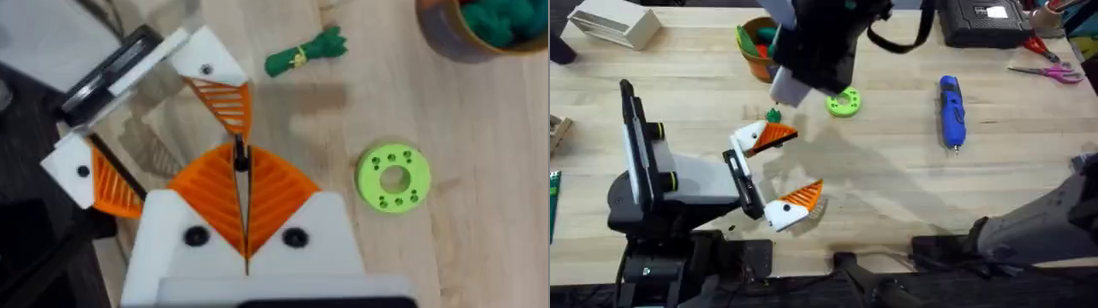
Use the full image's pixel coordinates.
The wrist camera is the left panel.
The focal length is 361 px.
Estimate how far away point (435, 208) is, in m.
0.470
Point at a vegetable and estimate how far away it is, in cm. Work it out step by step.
Location: (305, 52)
Opposite edges: (267, 74), (344, 37)
Span in the image = √((344 − 267)² + (74 − 37)²) = 85 px
True span ≈ 9.7 cm
Distance = focal length × true span ÷ span in the image = 361 × 9.7 ÷ 85 = 41.2 cm
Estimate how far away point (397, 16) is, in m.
0.436
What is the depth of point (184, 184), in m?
0.176
